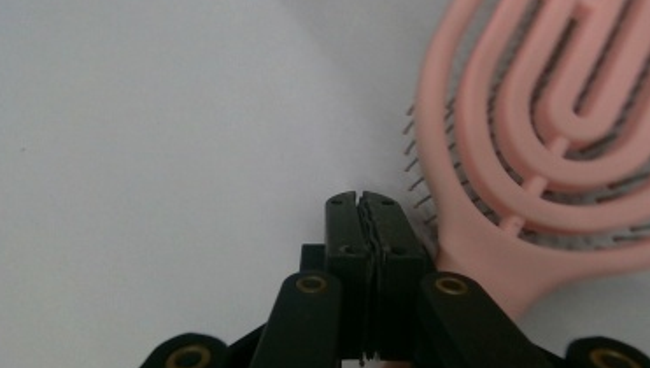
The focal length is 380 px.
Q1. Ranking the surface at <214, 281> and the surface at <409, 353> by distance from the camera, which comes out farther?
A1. The surface at <214, 281>.

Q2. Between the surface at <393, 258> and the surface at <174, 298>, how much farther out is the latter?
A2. 45 mm.

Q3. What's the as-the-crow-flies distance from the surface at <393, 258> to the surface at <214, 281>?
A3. 67 mm.

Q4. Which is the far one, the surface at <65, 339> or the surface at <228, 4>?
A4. The surface at <228, 4>.

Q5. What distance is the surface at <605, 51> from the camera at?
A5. 92 mm.

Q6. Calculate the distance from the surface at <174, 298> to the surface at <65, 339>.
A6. 38 mm.

